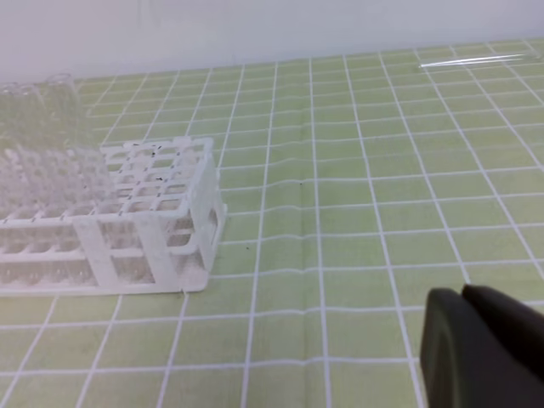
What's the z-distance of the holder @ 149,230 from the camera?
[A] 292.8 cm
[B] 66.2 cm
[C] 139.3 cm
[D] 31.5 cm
[D] 31.5 cm
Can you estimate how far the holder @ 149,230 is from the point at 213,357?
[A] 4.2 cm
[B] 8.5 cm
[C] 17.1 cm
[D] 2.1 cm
[B] 8.5 cm
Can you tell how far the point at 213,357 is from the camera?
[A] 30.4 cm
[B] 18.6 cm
[A] 30.4 cm
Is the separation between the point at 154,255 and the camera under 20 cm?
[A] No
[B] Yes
[A] No
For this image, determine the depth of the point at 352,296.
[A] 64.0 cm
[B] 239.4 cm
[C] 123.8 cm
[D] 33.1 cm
[D] 33.1 cm
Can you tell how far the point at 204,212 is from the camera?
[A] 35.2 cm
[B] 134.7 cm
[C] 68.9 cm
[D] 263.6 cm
[A] 35.2 cm
